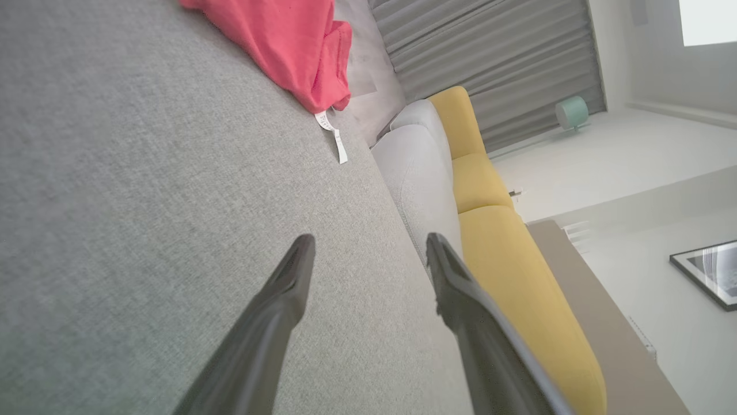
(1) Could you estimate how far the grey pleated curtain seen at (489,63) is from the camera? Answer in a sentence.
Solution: The grey pleated curtain seen at (489,63) sits about 3.1m away.
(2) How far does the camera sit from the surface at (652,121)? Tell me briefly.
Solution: 2.4m, roughly.
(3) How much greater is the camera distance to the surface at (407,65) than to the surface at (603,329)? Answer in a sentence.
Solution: That's about 2.3m.
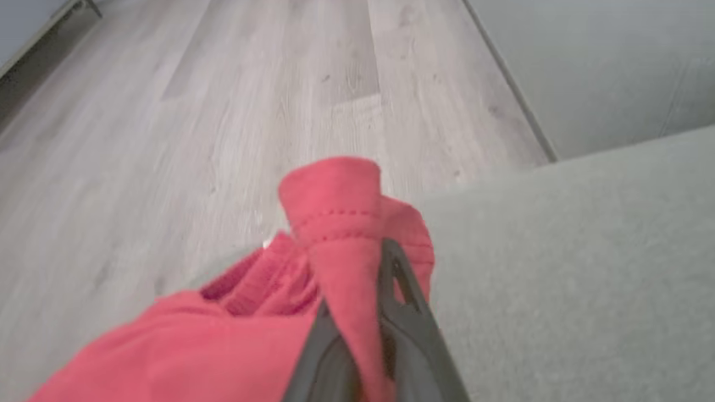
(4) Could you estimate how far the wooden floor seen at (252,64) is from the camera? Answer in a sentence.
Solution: The wooden floor seen at (252,64) sits about 1.4m away.
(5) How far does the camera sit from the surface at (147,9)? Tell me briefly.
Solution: 2.1m, roughly.
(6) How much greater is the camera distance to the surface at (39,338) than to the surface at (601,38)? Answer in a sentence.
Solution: That's about 0.4m.
